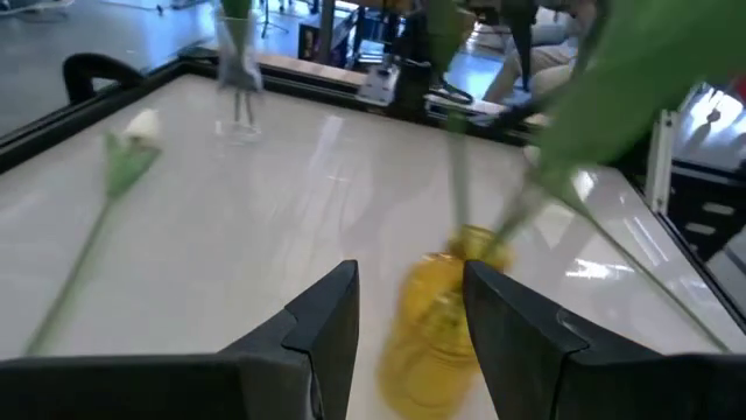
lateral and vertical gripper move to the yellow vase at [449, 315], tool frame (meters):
0.028 to the right, 0.062 down
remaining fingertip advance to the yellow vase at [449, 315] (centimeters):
7.2
